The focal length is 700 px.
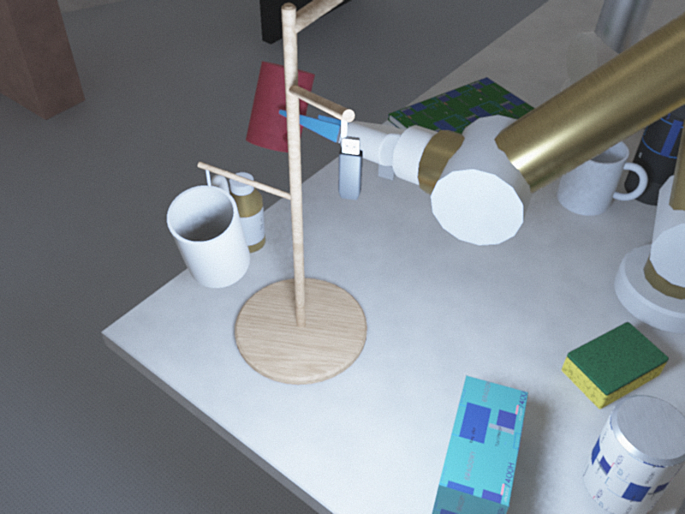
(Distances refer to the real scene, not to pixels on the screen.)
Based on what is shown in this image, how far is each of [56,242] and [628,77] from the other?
5.820 ft

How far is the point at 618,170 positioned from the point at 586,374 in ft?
1.091

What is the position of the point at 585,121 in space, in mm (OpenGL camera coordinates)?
(240, 134, -690)

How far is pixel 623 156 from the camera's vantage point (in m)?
0.982

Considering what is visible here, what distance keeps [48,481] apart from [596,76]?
1.382 meters

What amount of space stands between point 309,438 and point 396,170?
0.320 meters

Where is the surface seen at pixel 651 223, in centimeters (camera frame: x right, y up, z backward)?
(44.5, 4.9, -100.3)

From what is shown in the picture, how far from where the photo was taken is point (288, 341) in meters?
0.822

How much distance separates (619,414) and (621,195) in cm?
45.3

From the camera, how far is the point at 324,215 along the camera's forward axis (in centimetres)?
100.4

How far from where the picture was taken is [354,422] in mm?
761

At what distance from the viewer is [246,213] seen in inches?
35.28

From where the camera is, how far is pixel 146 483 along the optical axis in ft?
4.960

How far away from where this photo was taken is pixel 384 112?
2557mm

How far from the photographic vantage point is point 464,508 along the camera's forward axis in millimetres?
647

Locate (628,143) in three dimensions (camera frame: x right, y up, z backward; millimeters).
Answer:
(470, 186, -1143)

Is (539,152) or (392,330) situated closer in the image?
(539,152)

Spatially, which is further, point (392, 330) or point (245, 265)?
point (392, 330)

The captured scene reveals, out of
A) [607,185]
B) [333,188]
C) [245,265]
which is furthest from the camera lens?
[333,188]

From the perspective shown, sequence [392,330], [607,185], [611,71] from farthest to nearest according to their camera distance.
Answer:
1. [607,185]
2. [392,330]
3. [611,71]

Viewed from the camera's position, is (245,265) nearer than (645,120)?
No

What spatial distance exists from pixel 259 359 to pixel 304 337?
6.1cm

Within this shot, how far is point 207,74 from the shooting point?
2.725 meters
